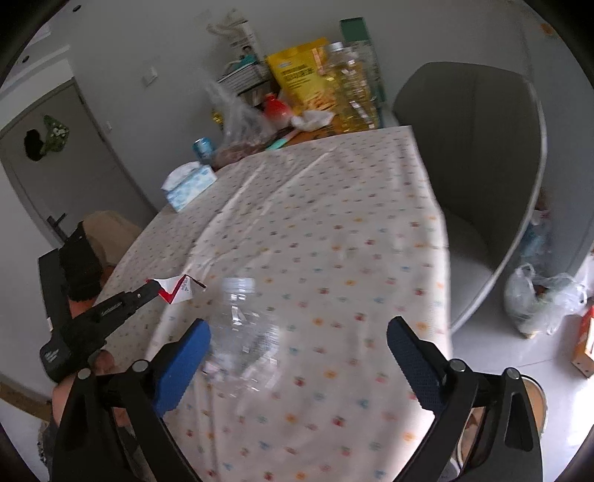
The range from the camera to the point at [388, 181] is 0.296 metres.
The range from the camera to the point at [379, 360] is 0.151 metres.
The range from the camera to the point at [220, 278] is 0.281 metres.
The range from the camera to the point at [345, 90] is 0.401 metres.
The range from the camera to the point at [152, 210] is 1.696 metres.
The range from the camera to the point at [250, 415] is 0.151 metres.
